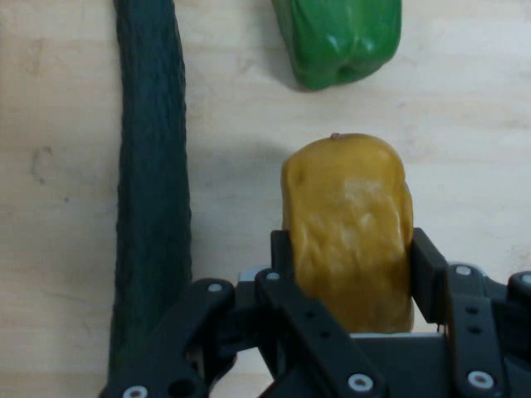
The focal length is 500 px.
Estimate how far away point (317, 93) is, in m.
0.322
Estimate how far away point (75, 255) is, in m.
0.294
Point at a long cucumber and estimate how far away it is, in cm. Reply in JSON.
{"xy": [153, 183], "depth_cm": 28.3}
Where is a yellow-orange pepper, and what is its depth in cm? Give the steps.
Pixel: (348, 233)
Edges: (290, 234), (413, 233)
Size in pixels = sqrt((413 - 290)^2 + (234 - 233)^2) = 123 px
Physical size ≈ 4.5 cm
Distance = focal length * physical size / size in pixels = 500 * 4.5 / 123 = 18.3 cm
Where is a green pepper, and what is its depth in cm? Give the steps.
Pixel: (340, 37)
Edges: (285, 45), (398, 45)
Size in pixels = 398 - 285 = 113 px
Physical size ≈ 6.5 cm
Distance = focal length * physical size / size in pixels = 500 * 6.5 / 113 = 28.8 cm
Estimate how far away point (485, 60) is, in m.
0.333
